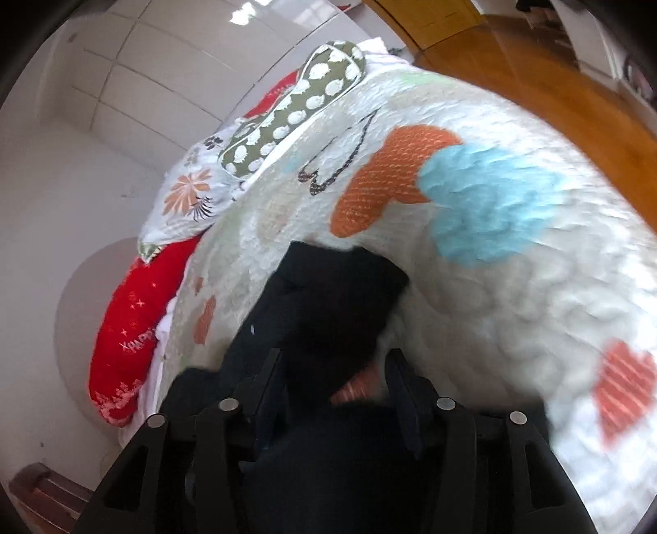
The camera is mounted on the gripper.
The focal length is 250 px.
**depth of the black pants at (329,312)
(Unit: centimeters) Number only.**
14

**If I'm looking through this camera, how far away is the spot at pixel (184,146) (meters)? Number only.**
1.69

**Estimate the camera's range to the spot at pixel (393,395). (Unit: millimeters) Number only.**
98

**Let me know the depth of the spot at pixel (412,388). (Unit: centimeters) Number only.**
8

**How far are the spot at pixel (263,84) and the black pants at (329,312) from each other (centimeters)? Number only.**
204

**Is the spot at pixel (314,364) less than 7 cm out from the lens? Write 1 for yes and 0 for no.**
0

